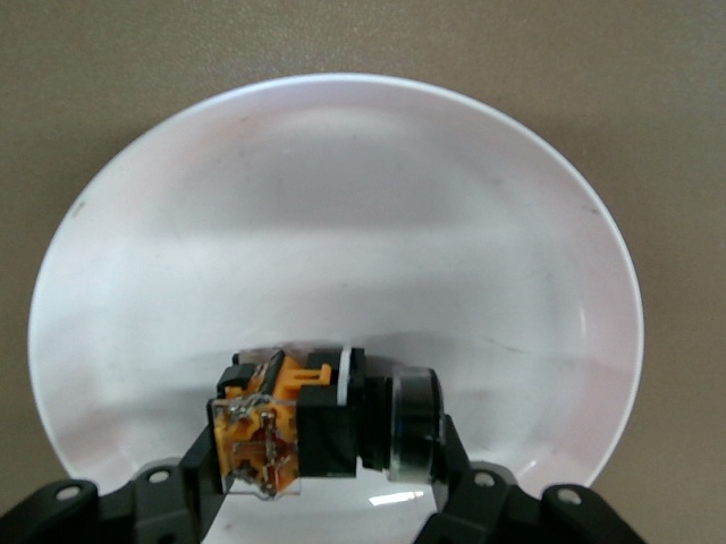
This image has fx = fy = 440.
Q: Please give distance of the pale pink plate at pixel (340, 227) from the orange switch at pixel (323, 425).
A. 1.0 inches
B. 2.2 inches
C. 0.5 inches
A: B. 2.2 inches
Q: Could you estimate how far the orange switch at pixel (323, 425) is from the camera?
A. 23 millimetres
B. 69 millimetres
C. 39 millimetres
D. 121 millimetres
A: D. 121 millimetres
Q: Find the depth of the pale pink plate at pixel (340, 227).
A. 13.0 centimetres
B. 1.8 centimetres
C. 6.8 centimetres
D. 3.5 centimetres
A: A. 13.0 centimetres
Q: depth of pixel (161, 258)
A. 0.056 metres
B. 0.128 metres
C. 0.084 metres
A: B. 0.128 metres
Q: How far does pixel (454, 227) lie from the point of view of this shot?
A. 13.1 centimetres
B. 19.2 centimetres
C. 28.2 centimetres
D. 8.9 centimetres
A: A. 13.1 centimetres
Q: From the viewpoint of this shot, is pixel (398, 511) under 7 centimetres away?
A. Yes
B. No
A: B. No
